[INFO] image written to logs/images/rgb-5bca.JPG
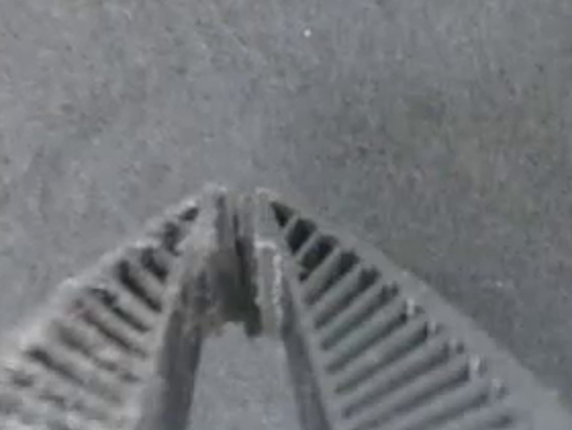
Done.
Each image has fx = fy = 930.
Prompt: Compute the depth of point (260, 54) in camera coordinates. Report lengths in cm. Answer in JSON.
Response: {"estimate_cm": 15}

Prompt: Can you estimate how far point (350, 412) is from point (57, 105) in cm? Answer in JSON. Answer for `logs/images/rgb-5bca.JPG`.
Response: {"estimate_cm": 8}

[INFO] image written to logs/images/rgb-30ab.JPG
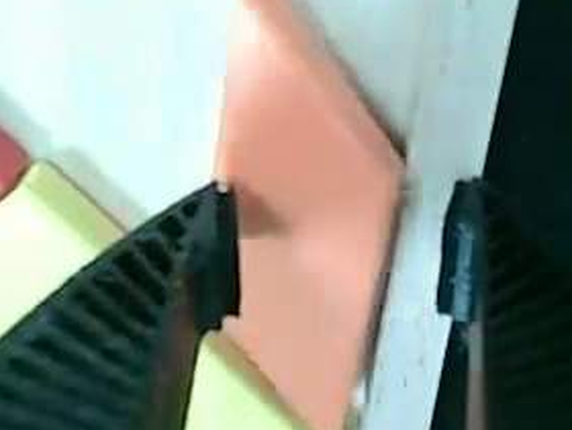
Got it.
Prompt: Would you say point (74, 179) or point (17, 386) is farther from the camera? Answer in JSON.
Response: {"estimate": "point (74, 179)"}

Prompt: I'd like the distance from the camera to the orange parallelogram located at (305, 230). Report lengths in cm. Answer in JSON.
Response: {"estimate_cm": 13}

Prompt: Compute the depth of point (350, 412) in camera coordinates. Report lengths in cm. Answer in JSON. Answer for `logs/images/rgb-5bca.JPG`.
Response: {"estimate_cm": 10}

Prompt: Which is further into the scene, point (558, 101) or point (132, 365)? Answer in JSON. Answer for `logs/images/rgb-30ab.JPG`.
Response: {"estimate": "point (558, 101)"}

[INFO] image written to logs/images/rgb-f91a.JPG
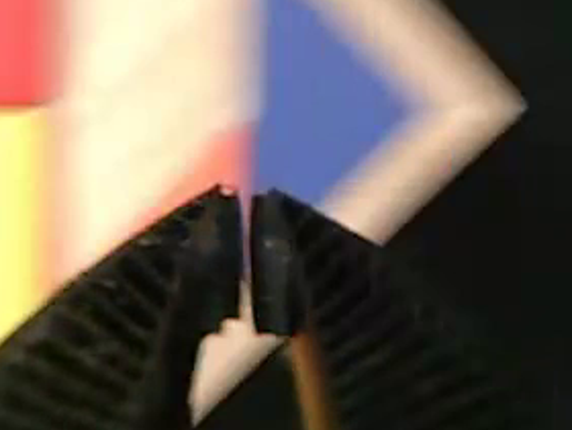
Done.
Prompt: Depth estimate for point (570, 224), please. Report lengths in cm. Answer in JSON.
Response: {"estimate_cm": 19}

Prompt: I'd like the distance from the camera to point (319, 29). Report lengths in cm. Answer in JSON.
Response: {"estimate_cm": 17}

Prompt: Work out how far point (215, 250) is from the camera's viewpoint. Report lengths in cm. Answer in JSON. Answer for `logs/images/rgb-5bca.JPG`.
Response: {"estimate_cm": 12}

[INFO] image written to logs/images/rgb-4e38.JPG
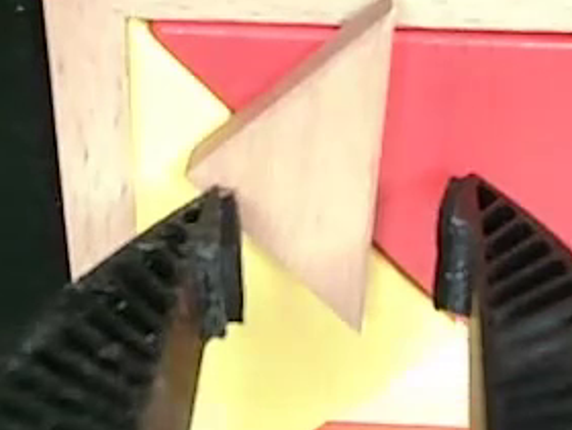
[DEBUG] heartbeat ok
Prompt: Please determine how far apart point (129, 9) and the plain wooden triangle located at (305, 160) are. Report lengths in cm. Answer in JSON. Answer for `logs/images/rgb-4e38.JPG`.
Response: {"estimate_cm": 3}

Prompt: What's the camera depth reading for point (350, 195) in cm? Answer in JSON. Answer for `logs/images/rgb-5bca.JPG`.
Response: {"estimate_cm": 15}

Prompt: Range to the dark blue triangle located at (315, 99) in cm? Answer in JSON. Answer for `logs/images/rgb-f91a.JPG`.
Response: {"estimate_cm": 18}

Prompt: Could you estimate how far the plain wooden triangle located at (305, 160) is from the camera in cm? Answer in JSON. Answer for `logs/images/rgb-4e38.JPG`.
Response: {"estimate_cm": 12}

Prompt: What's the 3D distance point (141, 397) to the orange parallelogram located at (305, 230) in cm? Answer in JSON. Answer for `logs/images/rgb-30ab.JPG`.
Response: {"estimate_cm": 4}

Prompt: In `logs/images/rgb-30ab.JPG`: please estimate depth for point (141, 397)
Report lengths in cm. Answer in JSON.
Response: {"estimate_cm": 9}

